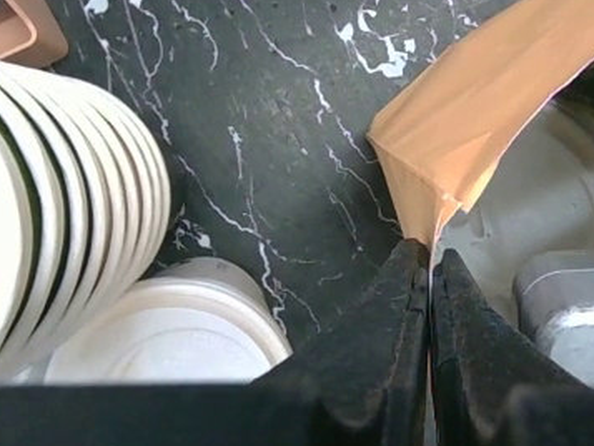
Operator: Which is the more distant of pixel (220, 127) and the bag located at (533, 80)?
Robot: The more distant is pixel (220, 127).
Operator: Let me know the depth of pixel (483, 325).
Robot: Maybe 0.096 meters.
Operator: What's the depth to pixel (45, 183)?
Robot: It's about 0.165 meters away.
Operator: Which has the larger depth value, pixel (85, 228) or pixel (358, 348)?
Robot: It would be pixel (85, 228).
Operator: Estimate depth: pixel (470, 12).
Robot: Maybe 0.373 meters.
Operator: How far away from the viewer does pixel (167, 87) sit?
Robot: Estimated at 0.384 meters.
